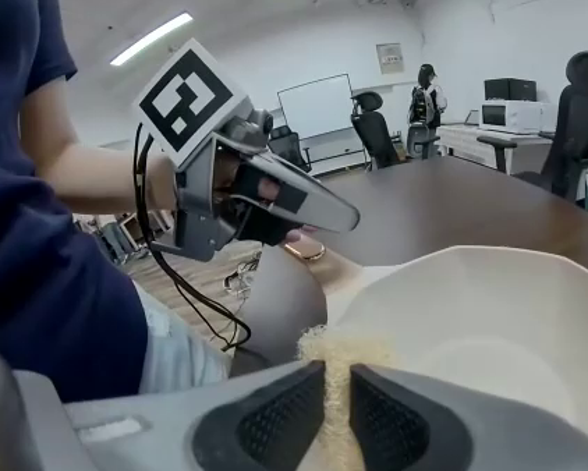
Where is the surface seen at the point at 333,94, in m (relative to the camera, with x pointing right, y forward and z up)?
(0.589, 3.250, 2.414)

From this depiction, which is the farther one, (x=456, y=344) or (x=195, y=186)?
(x=456, y=344)

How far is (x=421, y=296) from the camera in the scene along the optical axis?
0.627ft

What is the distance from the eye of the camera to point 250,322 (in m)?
0.342

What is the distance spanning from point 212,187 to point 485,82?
2.841 meters

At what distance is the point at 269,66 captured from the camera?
3257 mm

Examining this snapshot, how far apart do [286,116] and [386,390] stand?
13.260ft

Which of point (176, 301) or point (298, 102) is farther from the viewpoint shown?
point (298, 102)

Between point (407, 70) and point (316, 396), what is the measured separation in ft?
15.415

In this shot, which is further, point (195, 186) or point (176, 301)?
point (176, 301)

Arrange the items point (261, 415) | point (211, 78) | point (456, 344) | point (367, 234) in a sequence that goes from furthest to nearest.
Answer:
1. point (367, 234)
2. point (456, 344)
3. point (211, 78)
4. point (261, 415)

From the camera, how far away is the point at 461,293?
0.179 meters

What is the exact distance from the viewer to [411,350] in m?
0.181

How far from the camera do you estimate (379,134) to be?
1.501 m

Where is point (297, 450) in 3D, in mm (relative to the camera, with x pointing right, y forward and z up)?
(-3, 72, -100)

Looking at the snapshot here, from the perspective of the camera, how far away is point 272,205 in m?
0.158

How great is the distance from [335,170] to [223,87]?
3.950m

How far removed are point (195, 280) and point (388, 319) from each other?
7.672 ft

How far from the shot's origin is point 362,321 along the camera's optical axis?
0.187 meters

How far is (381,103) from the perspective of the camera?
1389 mm

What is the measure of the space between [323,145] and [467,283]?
12.878 feet

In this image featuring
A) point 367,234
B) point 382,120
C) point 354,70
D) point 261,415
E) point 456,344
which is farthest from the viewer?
point 354,70

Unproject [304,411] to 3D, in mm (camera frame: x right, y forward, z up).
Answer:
(2, 80, -82)
